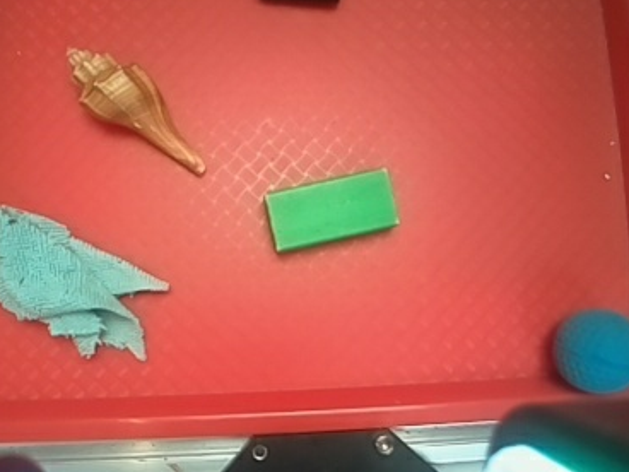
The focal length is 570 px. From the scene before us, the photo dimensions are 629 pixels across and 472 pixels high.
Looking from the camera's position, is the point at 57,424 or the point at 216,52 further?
the point at 216,52

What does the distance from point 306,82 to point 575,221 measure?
6.27 inches

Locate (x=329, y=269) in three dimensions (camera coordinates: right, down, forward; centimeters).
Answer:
(0.7, 1.7, 28.7)

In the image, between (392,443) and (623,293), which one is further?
(623,293)

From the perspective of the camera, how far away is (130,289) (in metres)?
0.271

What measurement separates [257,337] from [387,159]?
11.3cm

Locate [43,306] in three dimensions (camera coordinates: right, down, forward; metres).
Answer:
(-0.128, 0.033, 0.256)

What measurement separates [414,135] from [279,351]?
13.2 centimetres

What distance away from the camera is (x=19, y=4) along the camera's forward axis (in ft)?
0.972

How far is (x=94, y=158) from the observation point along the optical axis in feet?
0.938

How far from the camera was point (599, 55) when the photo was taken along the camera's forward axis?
1.054ft

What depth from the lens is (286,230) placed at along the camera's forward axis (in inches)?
10.85

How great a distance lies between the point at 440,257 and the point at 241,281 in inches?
4.03

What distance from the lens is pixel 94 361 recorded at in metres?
0.269

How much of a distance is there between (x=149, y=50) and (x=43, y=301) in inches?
5.52

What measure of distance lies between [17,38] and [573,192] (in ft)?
1.003

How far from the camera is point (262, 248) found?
286 mm

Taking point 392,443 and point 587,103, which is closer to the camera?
point 392,443

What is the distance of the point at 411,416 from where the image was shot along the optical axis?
26.7 cm

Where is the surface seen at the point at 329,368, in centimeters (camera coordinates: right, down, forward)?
(0.8, 6.6, 28.0)

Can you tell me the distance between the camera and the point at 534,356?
290 millimetres
